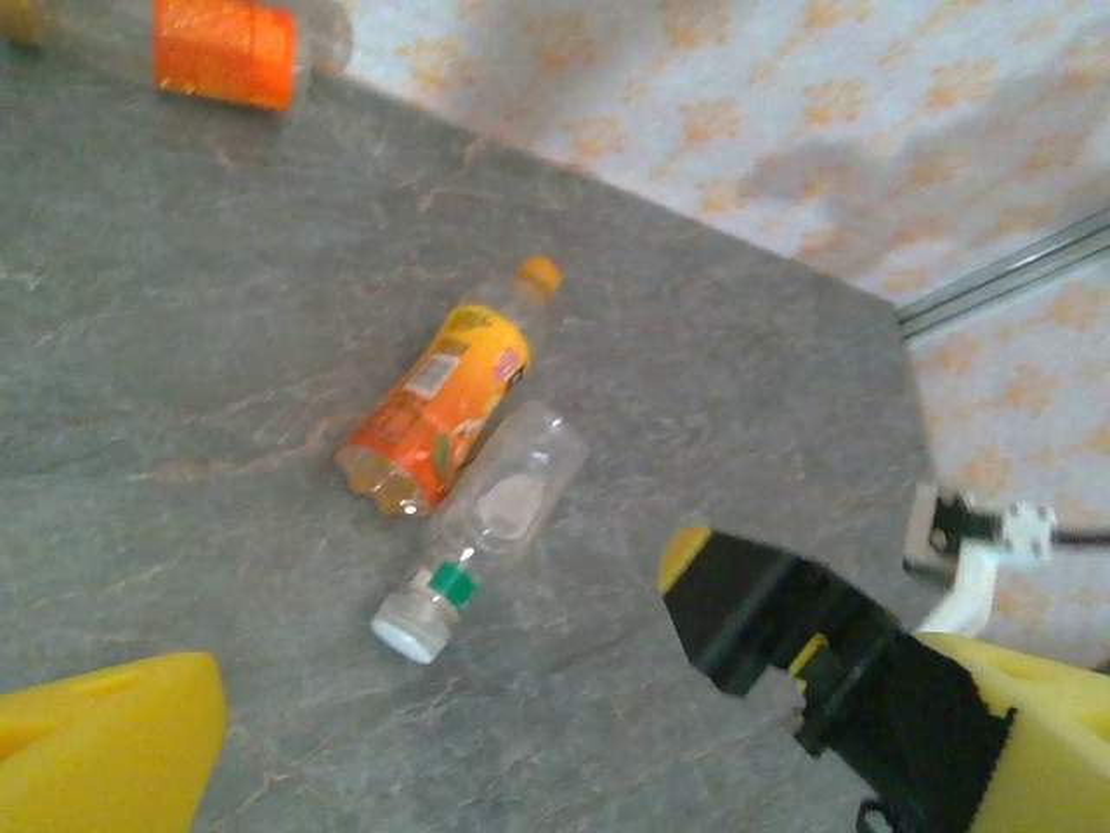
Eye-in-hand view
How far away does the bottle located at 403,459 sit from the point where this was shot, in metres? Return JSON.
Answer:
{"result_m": 0.360}
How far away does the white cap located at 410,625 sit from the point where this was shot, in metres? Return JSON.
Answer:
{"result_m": 0.354}
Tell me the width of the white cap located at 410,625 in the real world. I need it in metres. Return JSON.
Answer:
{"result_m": 0.040}
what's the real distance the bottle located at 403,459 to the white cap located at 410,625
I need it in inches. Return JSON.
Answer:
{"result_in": 3.4}
